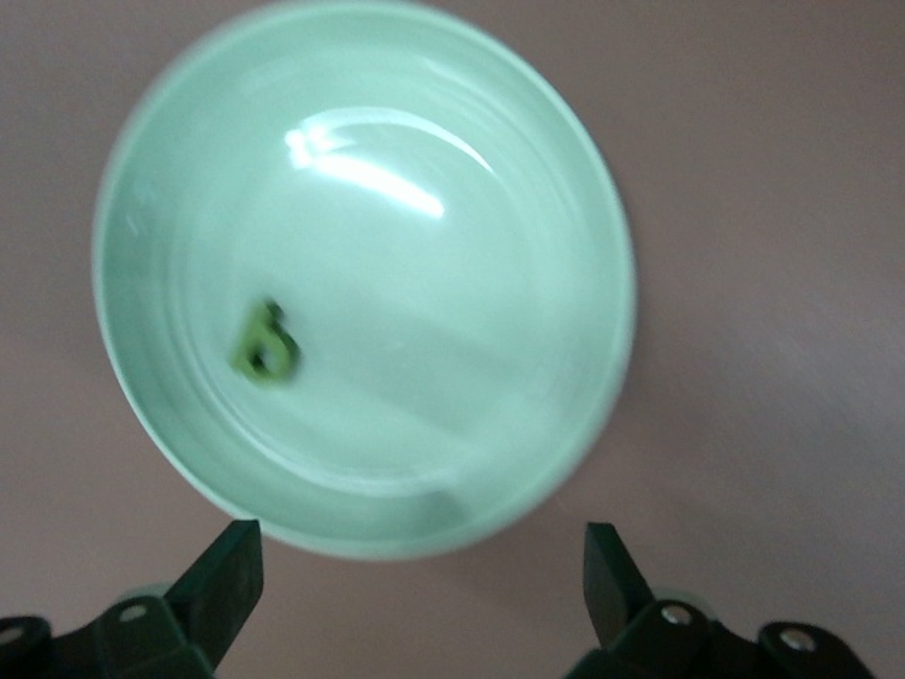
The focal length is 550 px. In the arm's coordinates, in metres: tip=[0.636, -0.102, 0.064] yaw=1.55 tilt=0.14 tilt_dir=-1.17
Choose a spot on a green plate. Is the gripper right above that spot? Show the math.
Green plate: pixel (467, 211)
Where the gripper would land: (448, 480)
Gap right in the image ≈ 0.009 m
Gap up in the image ≈ 0.105 m
Image right, in the arm's axes = (cos(yaw), sin(yaw)) = (cos(1.55), sin(1.55)) = (0.021, 1.000)
Image up, in the arm's axes = (-sin(yaw), cos(yaw)) = (-1.000, 0.021)
Move = gap right × image right + gap up × image up = 0.009 × (0.021, 1.000) + 0.105 × (-1.000, 0.021) = (-0.105, 0.011) m
Goal = tip + move = (0.636, -0.102) + (-0.105, 0.011) = (0.531, -0.091) m
Distance to move = √((-0.105)² + 0.011²) = 0.106 m
Lined up (within 0.02 m)? 0.106 ≥ 0.02, so no
